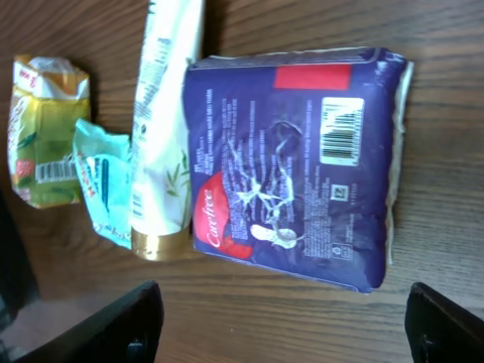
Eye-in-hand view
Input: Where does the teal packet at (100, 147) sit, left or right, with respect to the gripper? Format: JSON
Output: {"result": "left"}
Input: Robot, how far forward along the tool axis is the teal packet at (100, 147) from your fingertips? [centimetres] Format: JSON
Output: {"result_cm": 19.8}
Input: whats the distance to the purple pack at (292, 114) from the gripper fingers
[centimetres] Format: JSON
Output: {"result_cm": 9.6}
